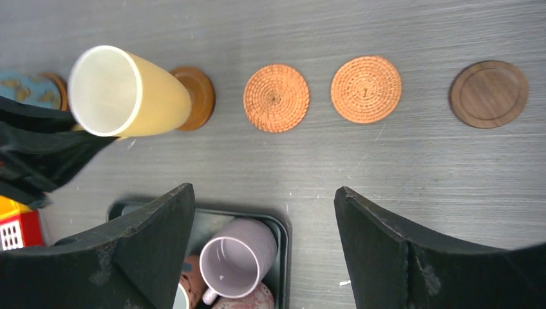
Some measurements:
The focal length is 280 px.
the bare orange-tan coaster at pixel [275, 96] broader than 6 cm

Yes

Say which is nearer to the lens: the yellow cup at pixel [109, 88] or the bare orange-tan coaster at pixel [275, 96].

The yellow cup

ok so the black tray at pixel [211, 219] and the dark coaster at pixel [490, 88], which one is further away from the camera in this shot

The black tray

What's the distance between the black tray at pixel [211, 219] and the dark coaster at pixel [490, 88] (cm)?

Roughly 46.2 cm

